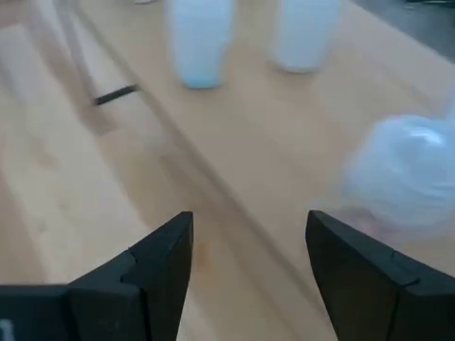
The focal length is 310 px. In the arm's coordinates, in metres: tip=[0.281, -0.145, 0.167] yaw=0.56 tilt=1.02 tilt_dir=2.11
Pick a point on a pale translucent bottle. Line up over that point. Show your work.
Pale translucent bottle: at (308, 17)
Spot straight below the gripper: (226, 330)
Gap right in the picture ≈ 0.040 m
Gap up in the picture ≈ 0.132 m
Picture right, in the arm's axes = (cos(yaw), sin(yaw)) = (cos(0.56), sin(0.56)) = (0.847, 0.531)
Picture up, in the arm's axes = (-sin(yaw), cos(yaw)) = (-0.531, 0.847)
Move = gap right × picture right + gap up × picture up = 0.040 × (0.847, 0.531) + 0.132 × (-0.531, 0.847) = (-0.036, 0.133) m
Target = tip + move = (0.281, -0.145) + (-0.036, 0.133) = (0.245, -0.012) m
Length of the move = √((-0.036)² + 0.133²) = 0.138 m
Already lined up (within 0.02 m)? 0.138 ≥ 0.02, so no
